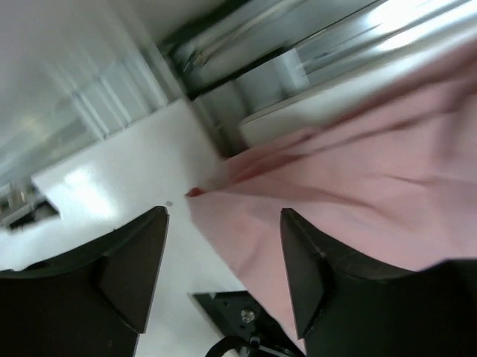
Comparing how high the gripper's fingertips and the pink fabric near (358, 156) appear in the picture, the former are lower.
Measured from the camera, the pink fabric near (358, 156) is 18.1 cm away.
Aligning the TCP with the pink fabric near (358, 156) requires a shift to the right.
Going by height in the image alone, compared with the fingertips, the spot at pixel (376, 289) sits lower.
